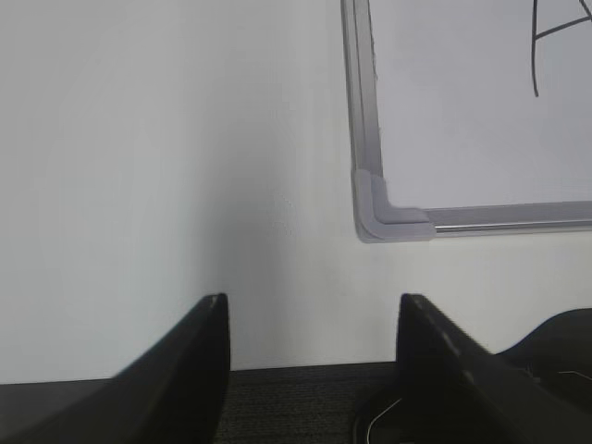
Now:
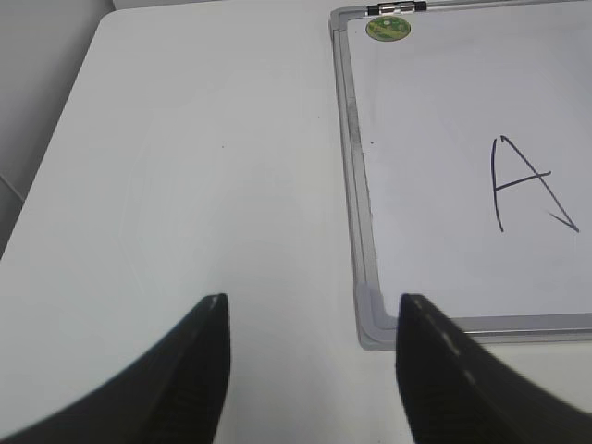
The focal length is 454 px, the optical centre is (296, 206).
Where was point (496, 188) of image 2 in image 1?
[536, 35]
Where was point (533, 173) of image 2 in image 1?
[585, 14]
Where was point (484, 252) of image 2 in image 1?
[510, 123]
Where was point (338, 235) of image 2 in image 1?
[333, 105]
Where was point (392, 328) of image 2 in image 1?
[395, 223]
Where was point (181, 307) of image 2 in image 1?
[152, 199]
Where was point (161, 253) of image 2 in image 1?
[120, 132]
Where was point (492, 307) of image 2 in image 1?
[512, 193]
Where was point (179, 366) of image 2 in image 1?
on the gripper
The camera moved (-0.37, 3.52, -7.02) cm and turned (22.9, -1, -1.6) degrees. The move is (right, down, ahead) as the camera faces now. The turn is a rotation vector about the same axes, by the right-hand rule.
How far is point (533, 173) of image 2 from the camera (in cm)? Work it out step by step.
Same point in image 1: (585, 14)
Lens distortion: small
With the camera's turn undone = (585, 14) rotated by (-22.9, 1, 1.6) degrees = (576, 212)
Shift in x = 576 − 533 = 43 px
Pixels from centre = 576 − 296 = 280 px
Depth = (focal length × move right − pixels from centre × move ahead) ÷ shift = (454 × (-0.37) − 280 × (-7.02)) ÷ 43 = (-167.98 − (-1965.6)) ÷ 43 = 1797.62 ÷ 43 = 41.8 cm
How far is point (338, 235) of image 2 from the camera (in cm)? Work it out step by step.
Same point in image 1: (333, 105)
Lens distortion: small
With the camera's turn undone = (333, 105) rotated by (-22.9, 1, 1.6) degrees = (341, 290)
Shift in y = 290 − 235 = 55 px
Pixels from centre = 290 − 206 = 84 px
Depth = (focal length × move down − pixels from centre × move ahead) ÷ shift = (454 × 3.52 − 84 × (-7.02)) ÷ 55 = (1598.08 − (-589.68)) ÷ 55 = 2187.76 ÷ 55 = 39.8 cm
